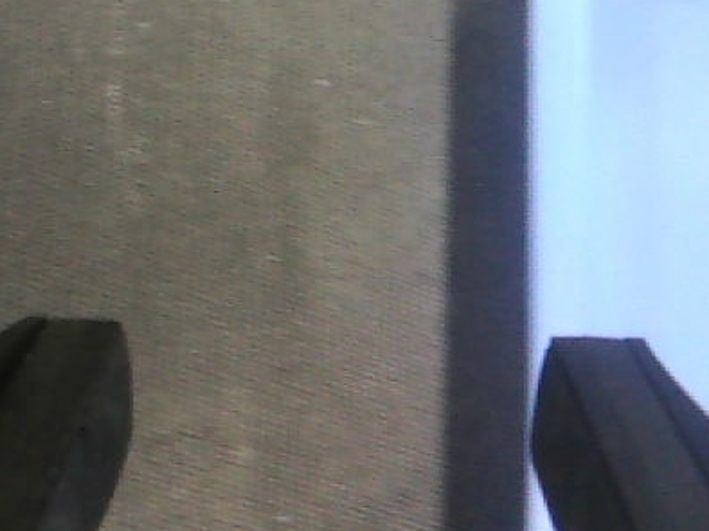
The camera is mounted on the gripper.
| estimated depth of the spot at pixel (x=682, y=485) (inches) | 3 |
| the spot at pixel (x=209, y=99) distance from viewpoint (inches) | 9 |
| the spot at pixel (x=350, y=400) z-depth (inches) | 9 |
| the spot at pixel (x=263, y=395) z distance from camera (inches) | 9 |
